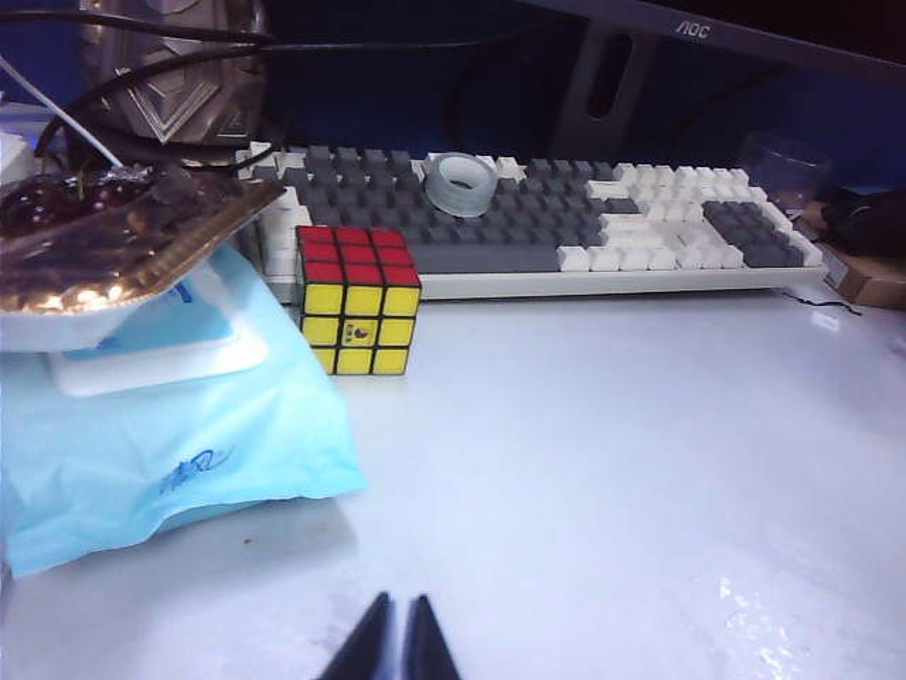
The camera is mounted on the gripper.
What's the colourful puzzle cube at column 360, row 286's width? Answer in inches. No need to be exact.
Probably around 2 inches.
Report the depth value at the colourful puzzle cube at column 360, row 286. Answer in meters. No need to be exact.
Around 0.30 meters.
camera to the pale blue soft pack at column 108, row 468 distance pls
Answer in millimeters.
212 millimeters from the camera.
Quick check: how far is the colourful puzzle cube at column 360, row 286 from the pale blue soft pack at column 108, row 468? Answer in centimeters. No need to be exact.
Best guess: 13 centimeters.
